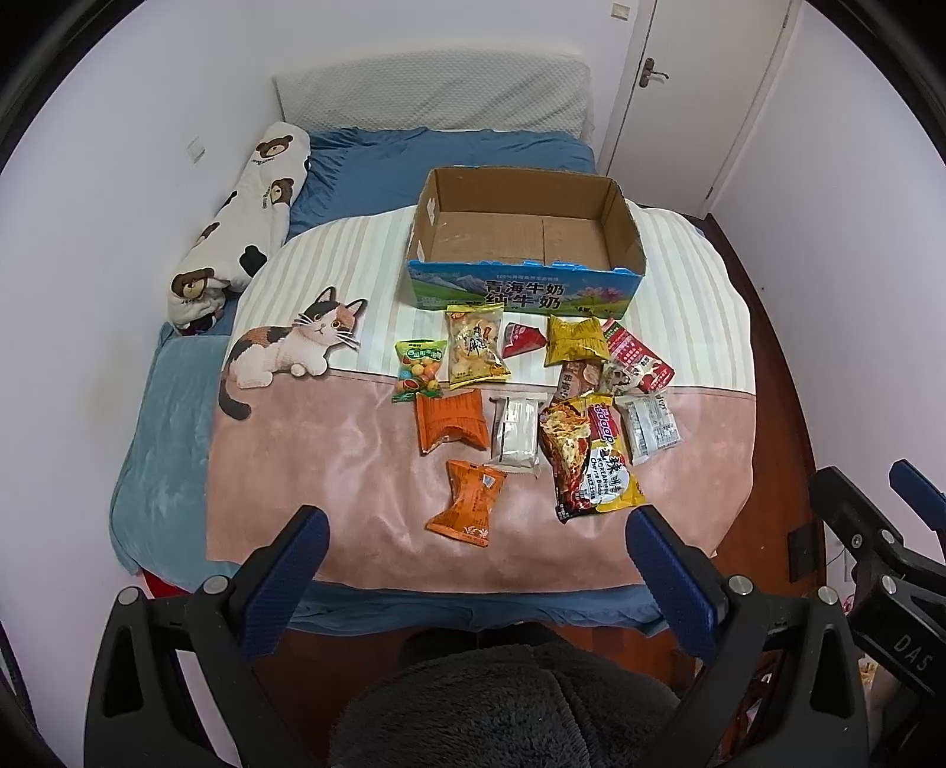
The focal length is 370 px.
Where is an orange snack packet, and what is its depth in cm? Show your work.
Position in the image: (465, 521)
Opposite edges: (455, 538), (476, 465)
Size in pixels = √((476 - 455)² + (538 - 465)²) = 76 px
Physical size ≈ 10.4 cm
Distance from the camera = focal length × physical size / size in pixels = 370 × 10.4 / 76 = 50.6 cm
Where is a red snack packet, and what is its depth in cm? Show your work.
Position in the image: (520, 339)
Opposite edges: (504, 339), (546, 344)
Size in pixels = √((546 - 504)² + (344 - 339)²) = 42 px
Physical size ≈ 6.6 cm
Distance from the camera = focal length × physical size / size in pixels = 370 × 6.6 / 42 = 58.1 cm
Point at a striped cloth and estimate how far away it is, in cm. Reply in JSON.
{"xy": [687, 313], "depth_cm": 56.4}
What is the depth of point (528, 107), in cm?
126.4
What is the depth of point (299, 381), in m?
0.526
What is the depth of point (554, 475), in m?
0.504
